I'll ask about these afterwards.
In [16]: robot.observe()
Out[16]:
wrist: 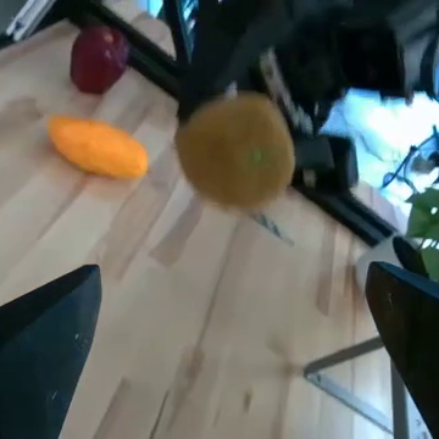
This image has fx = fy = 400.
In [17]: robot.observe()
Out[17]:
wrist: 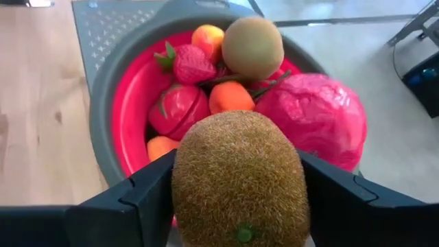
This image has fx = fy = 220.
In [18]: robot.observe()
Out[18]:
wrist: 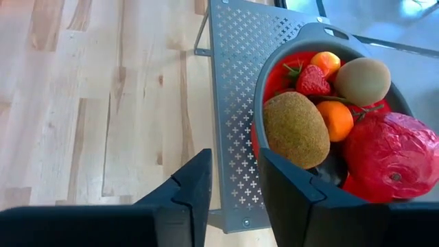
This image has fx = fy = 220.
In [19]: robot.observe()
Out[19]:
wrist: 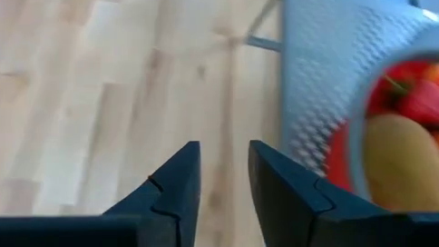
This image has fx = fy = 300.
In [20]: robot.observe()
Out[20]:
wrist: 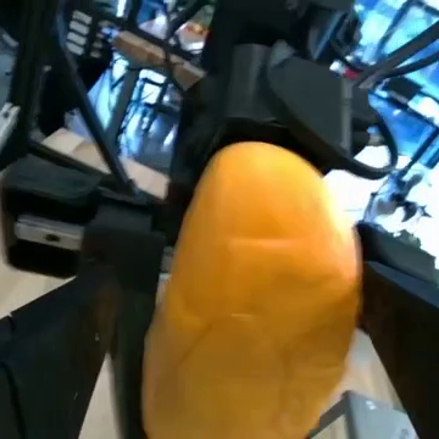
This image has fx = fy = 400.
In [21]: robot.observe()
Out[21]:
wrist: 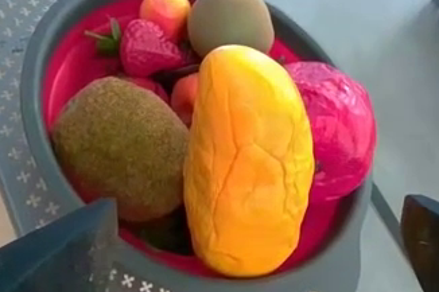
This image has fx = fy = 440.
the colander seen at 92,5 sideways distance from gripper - left 8.7 centimetres
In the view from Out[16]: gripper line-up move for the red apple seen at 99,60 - left 14.0 centimetres / up 6.5 centimetres
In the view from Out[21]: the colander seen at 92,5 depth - 24.2 centimetres
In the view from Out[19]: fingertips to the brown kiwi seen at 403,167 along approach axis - 5.9 centimetres
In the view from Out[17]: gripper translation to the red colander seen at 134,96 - left 7.7 centimetres / up 1.3 centimetres / forward 7.5 centimetres
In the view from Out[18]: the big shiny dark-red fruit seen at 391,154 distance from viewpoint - 18.5 centimetres
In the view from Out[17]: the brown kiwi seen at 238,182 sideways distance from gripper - left 0.4 centimetres
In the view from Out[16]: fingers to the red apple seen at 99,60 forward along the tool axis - 41.7 centimetres
